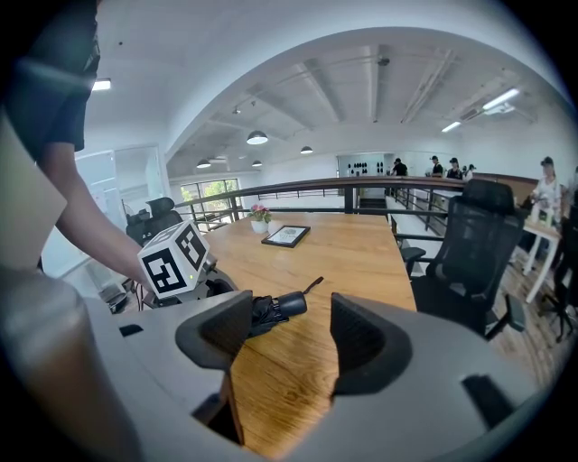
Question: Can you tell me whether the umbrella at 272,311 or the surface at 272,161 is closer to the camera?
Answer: umbrella at 272,311

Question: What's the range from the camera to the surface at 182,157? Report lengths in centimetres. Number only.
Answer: 409.9

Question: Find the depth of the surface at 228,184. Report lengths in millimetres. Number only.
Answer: 5829

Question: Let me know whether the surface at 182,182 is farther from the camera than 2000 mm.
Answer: yes

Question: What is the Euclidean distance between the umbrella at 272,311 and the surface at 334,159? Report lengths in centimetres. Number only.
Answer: 623.6

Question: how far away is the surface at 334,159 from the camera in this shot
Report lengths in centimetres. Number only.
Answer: 526.7

